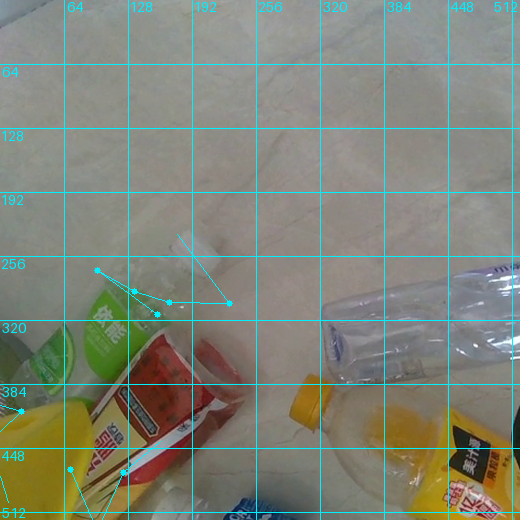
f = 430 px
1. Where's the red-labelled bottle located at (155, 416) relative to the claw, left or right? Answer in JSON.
{"value": "left"}
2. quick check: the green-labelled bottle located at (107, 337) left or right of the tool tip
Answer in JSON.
{"value": "left"}
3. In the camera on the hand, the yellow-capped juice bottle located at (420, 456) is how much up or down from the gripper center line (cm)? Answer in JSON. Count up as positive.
{"up_cm": -11.4}
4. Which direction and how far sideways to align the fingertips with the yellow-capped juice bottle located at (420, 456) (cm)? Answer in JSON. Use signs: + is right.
{"right_cm": 6.2}
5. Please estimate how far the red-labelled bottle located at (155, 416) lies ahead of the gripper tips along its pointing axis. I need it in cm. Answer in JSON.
{"value_cm": 11.1}
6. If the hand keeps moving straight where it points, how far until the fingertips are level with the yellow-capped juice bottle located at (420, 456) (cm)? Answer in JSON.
{"value_cm": 8.4}
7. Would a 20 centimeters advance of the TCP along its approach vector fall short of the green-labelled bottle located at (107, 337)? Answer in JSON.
{"value": false}
